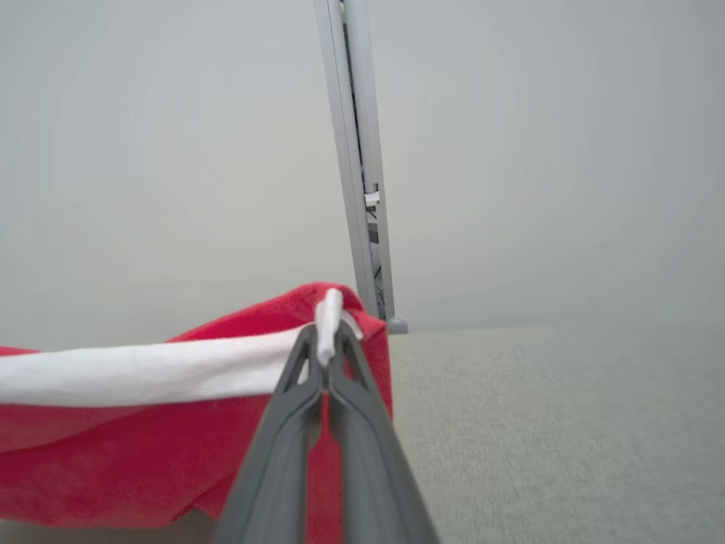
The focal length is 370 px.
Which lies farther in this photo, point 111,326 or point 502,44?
point 111,326

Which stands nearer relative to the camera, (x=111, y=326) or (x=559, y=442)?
(x=559, y=442)

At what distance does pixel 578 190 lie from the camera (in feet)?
2.096

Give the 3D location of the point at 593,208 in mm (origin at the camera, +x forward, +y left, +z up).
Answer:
(646, -370, 100)

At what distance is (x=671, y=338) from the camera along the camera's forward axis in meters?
0.391

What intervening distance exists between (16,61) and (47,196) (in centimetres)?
23.8

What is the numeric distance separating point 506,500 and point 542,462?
4.2 centimetres

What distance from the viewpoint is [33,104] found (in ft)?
2.070

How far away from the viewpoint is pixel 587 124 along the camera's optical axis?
1.987 ft

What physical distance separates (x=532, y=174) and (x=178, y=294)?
0.694m

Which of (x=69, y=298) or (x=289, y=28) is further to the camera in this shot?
(x=69, y=298)

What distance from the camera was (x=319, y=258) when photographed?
2.319 feet

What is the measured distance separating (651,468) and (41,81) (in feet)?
3.156

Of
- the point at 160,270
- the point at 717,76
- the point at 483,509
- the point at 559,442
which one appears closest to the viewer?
the point at 483,509

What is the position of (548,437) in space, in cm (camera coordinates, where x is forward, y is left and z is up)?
(27.0, -13.2, -11.8)

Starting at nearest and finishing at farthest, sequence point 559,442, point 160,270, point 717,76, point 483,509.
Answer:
point 483,509 < point 559,442 < point 717,76 < point 160,270

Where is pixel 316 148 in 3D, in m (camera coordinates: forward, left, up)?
(0.642, 0.078, 0.207)

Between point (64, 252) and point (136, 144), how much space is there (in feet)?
1.009

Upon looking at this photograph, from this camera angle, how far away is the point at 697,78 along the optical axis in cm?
57.2

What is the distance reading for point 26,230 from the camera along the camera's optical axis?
722 mm

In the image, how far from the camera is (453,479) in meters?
0.241

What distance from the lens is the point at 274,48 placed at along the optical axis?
0.591m

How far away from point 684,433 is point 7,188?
3.533ft
